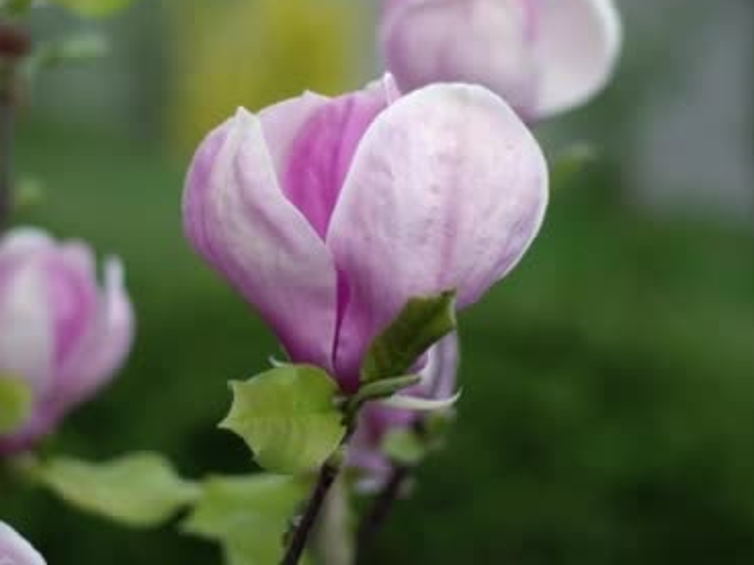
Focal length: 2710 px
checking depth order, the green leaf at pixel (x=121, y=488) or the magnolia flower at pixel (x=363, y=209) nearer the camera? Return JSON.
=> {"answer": "magnolia flower"}
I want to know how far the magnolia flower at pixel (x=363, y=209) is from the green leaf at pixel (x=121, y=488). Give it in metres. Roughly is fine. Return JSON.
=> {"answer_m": 0.26}
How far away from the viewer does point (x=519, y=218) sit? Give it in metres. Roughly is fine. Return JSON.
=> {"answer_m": 0.66}
